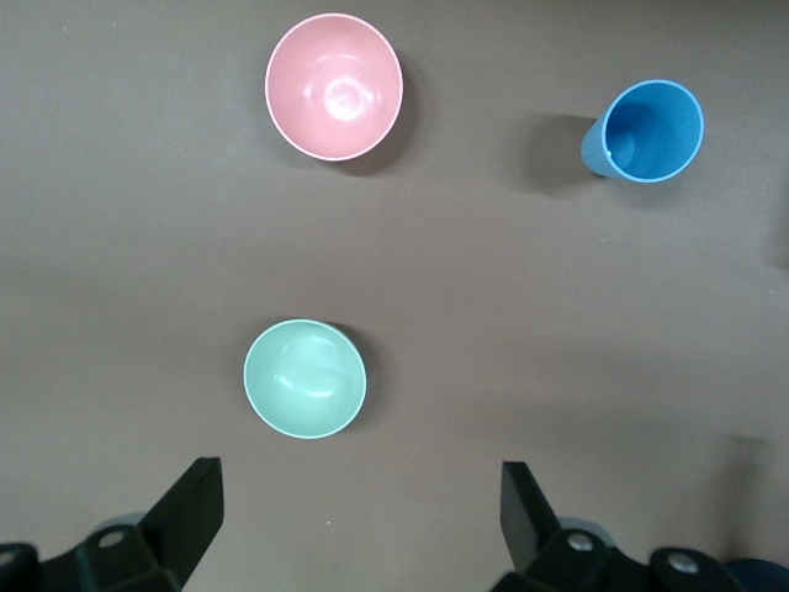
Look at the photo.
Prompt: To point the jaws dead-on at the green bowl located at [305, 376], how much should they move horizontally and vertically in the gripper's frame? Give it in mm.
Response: left: 95 mm / down: 79 mm

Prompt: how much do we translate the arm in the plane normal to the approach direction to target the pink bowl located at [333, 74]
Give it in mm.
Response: left: 53 mm / up: 253 mm

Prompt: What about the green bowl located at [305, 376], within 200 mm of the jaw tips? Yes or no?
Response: no

